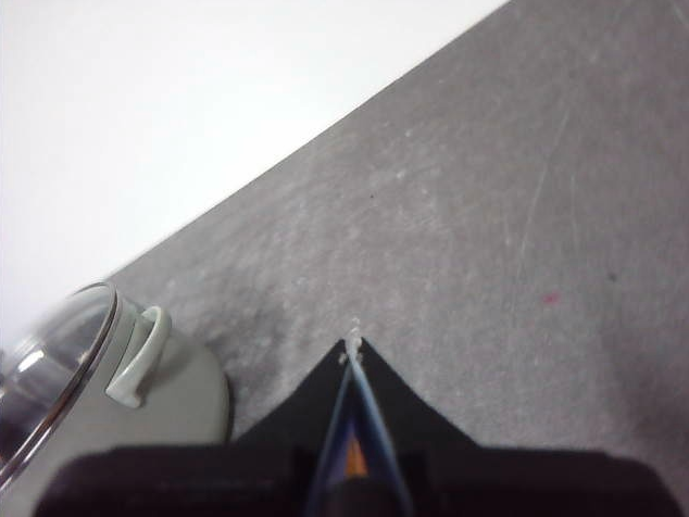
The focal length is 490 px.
Now determine: the point at (266, 322) or the point at (397, 340), which is farther from the camera? Answer: point at (266, 322)
Now determine: the point at (478, 492) or the point at (428, 42), which is farther from the camera? Answer: point at (428, 42)
Now determine: the point at (553, 35) or the point at (416, 417), which is farther from the camera? Answer: point at (553, 35)
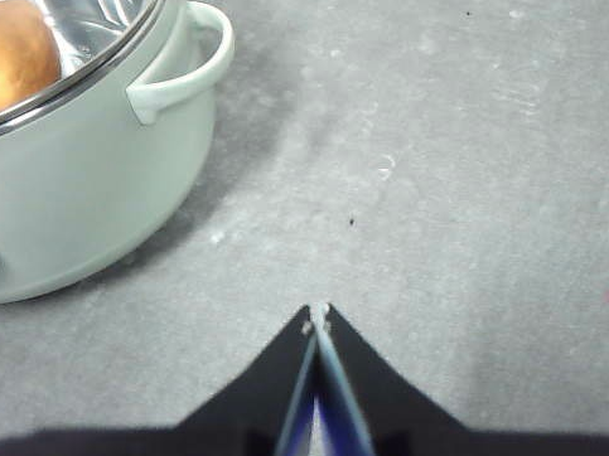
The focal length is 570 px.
Now determine: the point at (332, 300) or the point at (334, 9), which is farther from the camera? Answer: point at (334, 9)
Now determine: the point at (539, 239) or the point at (438, 115), which is farther from the camera? Answer: point at (438, 115)
Now determine: the point at (462, 214) or the point at (478, 103), which is farther from the camera? Answer: point at (478, 103)
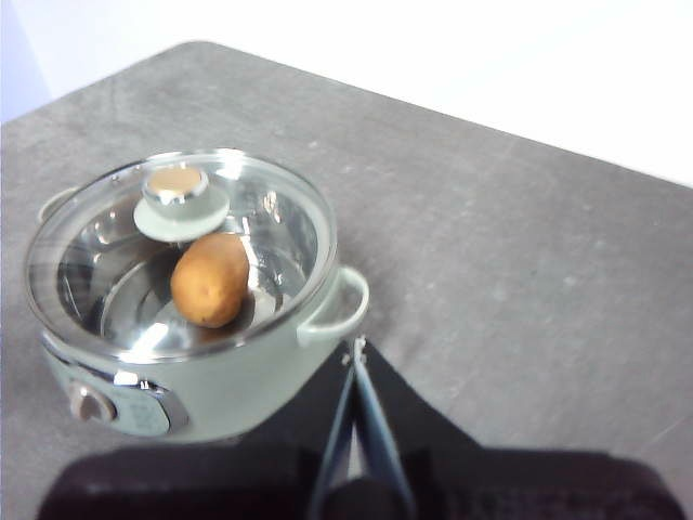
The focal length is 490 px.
Now determine: the point at (239, 249) or the point at (144, 139), which is farther from the camera? Answer: point at (144, 139)
Now determine: the point at (334, 64) or the point at (129, 319), which is farther from the camera? Answer: point at (334, 64)
Now determine: the point at (513, 210) or the point at (83, 300), which is farther from the camera? Answer: point at (513, 210)
